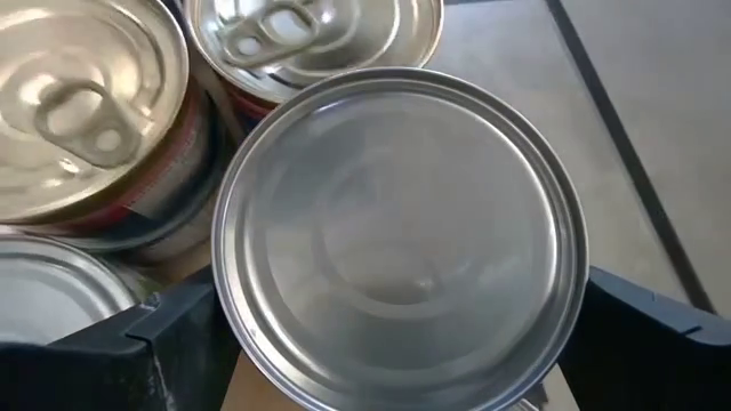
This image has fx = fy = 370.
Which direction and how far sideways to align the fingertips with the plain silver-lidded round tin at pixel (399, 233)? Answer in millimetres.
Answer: left by 3 millimetres
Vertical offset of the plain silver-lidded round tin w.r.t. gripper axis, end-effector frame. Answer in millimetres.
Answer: up by 21 millimetres
